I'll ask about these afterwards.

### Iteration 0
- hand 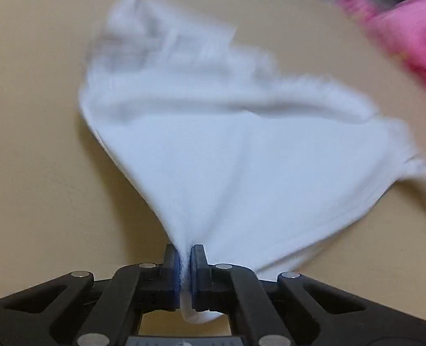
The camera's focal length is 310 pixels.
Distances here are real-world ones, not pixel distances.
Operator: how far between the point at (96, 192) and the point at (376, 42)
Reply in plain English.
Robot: They're about 115.8cm apart.
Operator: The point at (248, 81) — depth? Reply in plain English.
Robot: 44.0cm from the camera.
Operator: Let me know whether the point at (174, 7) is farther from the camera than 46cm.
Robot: Yes.

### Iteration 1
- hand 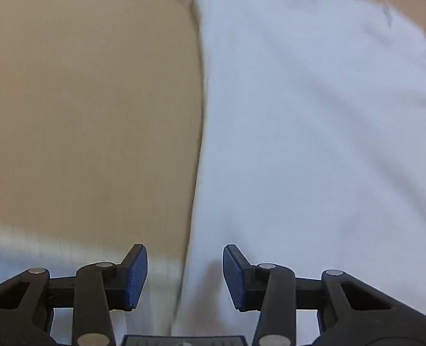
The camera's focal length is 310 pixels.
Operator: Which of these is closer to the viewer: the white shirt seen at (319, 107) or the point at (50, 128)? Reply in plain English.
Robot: I'd say the point at (50, 128).
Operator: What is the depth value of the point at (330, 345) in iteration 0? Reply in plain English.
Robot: Estimated at 5.8cm.

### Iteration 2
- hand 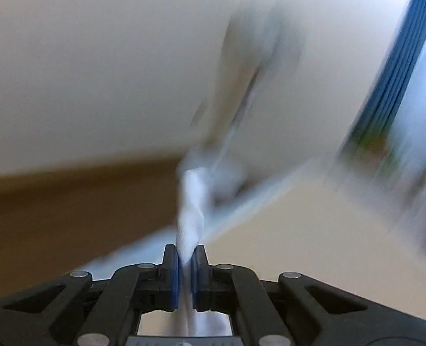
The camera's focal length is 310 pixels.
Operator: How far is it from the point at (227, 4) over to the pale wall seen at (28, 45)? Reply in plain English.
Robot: I'd say 101.3cm.

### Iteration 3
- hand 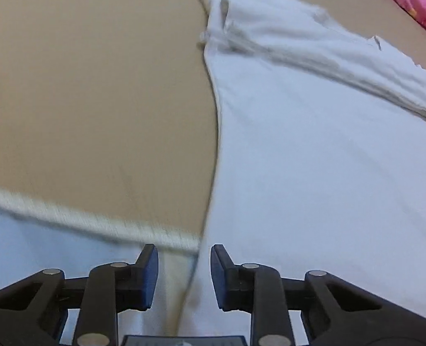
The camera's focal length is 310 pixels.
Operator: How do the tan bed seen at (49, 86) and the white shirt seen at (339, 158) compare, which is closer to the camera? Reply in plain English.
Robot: The tan bed.
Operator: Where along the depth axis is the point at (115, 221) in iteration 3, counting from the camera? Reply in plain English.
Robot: 18.9cm.
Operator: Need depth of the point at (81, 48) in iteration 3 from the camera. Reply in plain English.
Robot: Looks like 26.8cm.
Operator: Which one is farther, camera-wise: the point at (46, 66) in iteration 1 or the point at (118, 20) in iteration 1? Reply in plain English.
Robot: I'd go with the point at (118, 20) in iteration 1.
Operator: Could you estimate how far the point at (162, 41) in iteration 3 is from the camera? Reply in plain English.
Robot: Around 30.5cm.
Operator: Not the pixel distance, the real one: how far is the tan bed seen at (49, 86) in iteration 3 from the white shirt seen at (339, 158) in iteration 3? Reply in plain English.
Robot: About 27.4cm, straight-line.
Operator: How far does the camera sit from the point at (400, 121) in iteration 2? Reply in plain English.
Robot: Close to 206.7cm.
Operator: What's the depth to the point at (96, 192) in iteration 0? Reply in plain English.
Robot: 28.6cm.
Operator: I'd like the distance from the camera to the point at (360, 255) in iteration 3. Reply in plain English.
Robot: Approximately 23.2cm.
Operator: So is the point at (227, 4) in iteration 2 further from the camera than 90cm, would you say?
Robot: Yes.
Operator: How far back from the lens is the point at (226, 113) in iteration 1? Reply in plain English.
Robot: 26.5cm, roughly.
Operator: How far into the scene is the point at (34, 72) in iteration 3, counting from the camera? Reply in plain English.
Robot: Approximately 23.4cm.
